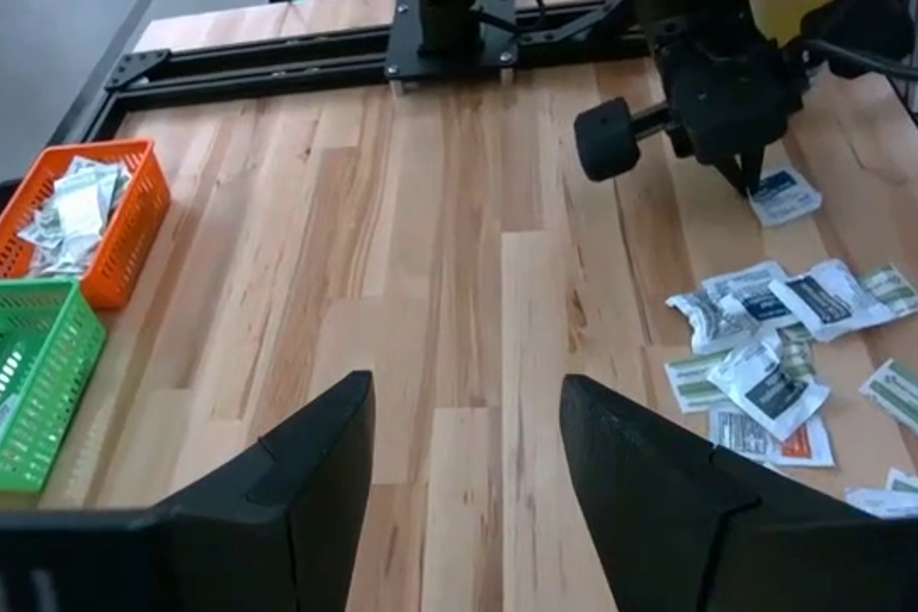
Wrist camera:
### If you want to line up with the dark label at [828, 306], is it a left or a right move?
right

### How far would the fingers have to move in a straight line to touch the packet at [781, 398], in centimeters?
28.4

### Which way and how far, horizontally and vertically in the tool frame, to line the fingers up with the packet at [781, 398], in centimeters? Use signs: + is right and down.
[19.3, 10.0]

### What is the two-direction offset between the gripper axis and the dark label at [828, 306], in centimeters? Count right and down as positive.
[23.7, 5.7]

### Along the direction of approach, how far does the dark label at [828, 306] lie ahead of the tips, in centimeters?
22.1

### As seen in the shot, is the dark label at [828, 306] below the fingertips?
no

